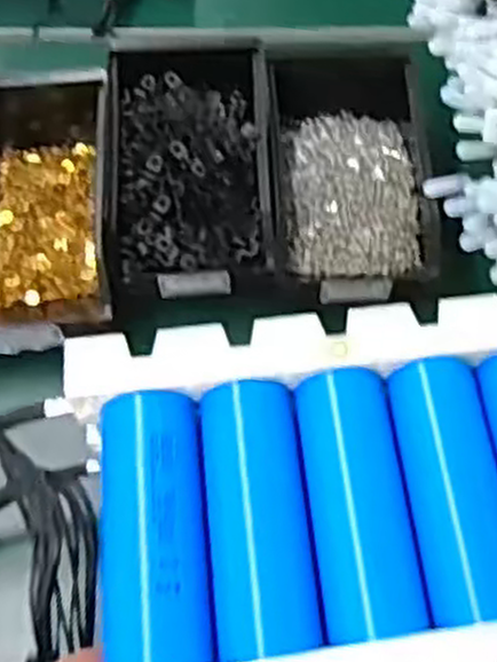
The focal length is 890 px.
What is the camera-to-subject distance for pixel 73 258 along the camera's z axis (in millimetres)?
601

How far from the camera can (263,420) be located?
1.299 ft

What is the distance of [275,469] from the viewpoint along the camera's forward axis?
388mm

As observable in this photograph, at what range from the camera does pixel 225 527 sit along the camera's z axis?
1.234ft

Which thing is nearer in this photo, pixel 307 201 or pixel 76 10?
pixel 307 201

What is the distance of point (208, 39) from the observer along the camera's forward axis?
2.031ft

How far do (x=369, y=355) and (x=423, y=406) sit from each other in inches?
1.29

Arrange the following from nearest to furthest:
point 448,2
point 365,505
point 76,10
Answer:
point 365,505, point 448,2, point 76,10

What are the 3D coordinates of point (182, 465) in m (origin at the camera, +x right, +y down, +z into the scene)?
(-0.026, 0.055, 0.386)

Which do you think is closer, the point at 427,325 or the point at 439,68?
the point at 427,325

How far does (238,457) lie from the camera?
38.7 centimetres

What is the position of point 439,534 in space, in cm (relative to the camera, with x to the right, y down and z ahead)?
(7.9, 8.3, 37.2)

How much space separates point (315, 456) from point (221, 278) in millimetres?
201

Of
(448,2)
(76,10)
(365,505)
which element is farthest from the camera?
(76,10)

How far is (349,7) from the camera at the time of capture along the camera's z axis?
732mm

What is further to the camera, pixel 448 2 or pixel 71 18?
pixel 71 18

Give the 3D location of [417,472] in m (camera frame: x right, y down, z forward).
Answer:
(0.073, 0.060, 0.386)

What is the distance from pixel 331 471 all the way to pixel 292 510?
0.89 inches

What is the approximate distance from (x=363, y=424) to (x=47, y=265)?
0.926 ft

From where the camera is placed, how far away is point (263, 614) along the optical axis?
0.358 meters

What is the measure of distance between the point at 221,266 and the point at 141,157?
89 mm

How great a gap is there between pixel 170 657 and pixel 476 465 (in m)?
0.145

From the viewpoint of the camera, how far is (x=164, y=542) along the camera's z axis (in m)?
0.369
